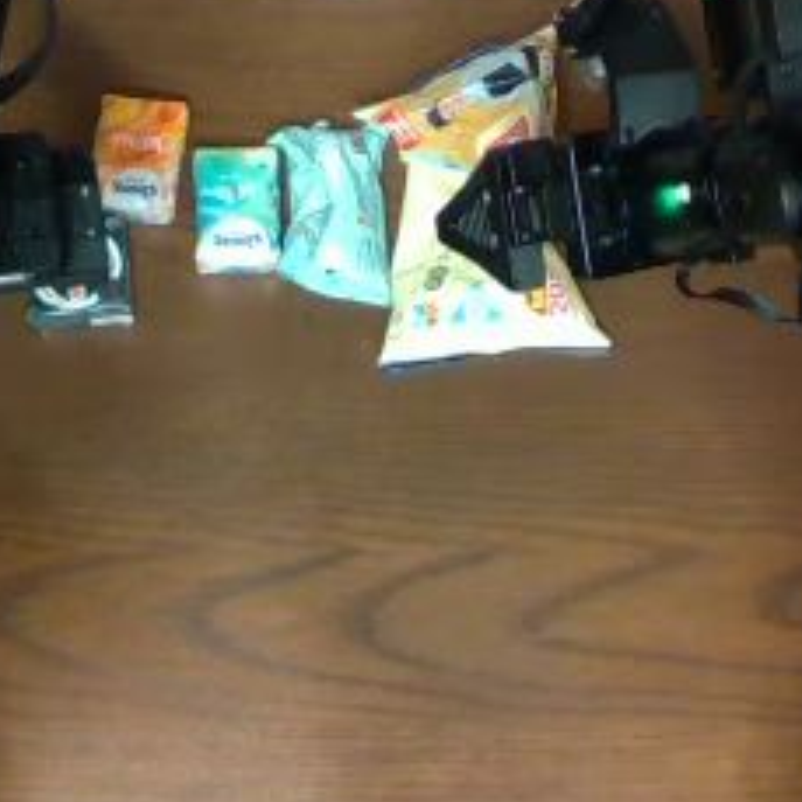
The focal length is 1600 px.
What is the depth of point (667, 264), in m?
0.732
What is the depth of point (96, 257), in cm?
72.1
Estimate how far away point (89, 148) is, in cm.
73.8
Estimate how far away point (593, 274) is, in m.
0.707
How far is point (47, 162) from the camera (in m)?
0.708
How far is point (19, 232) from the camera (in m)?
0.702
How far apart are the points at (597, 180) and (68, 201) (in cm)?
23.8
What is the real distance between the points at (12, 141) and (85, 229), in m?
0.051
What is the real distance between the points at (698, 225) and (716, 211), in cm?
1.0
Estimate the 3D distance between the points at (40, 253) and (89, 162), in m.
0.060
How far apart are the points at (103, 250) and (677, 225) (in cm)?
25.4
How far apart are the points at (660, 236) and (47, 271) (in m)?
0.270
